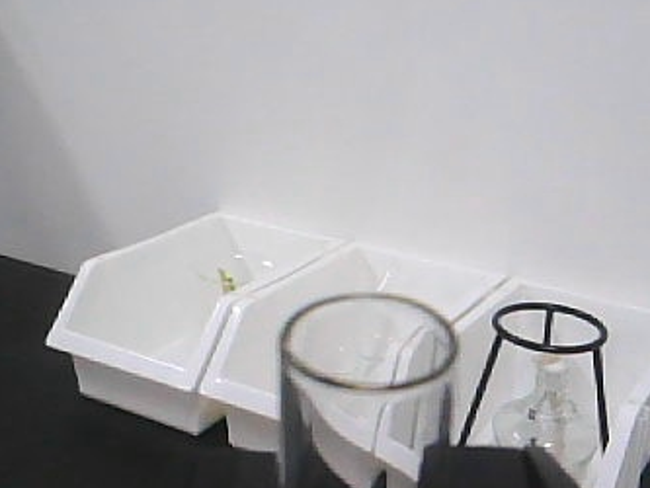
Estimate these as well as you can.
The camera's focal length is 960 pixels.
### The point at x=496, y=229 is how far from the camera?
830 millimeters

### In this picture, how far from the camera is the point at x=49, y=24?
1038 millimeters

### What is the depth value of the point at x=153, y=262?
894 millimeters

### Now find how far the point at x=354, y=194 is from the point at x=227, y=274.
162 millimeters

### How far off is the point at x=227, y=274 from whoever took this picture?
966 millimeters

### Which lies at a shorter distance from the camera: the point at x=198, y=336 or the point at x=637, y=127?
the point at x=637, y=127

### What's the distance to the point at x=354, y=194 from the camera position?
897 millimeters

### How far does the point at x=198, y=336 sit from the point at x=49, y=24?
374 millimeters

